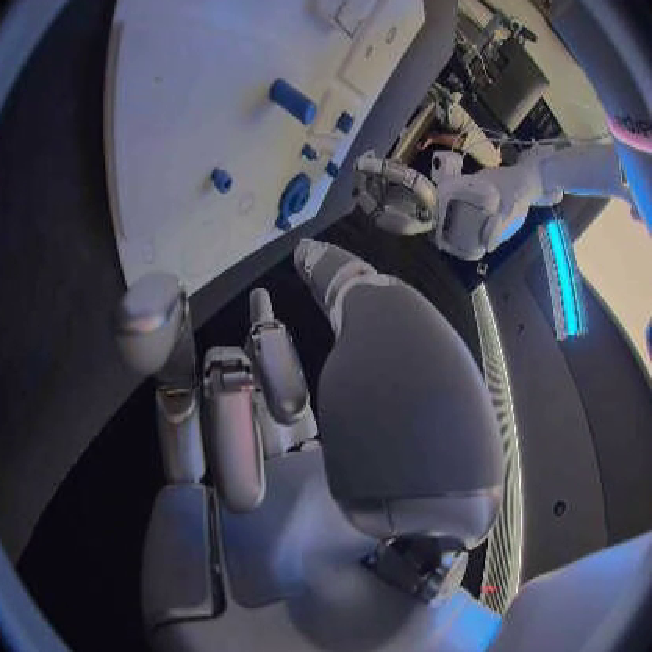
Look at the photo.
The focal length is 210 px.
Query: Need depth of pixel 241,158 from the camera. Tell me briefly.
Result: Approximately 150 millimetres.
Query: What's the distance to pixel 202,218 from the camera position? Tell me briefly.
Result: Close to 159 millimetres.
Query: What depth does the camera see pixel 510,299 at? Tell me briefly.
Result: Pixel 510,299 sits about 1925 millimetres away.
Query: which is nearer, pixel 197,183 or pixel 219,214
Tell me briefly.
Result: It's pixel 197,183.
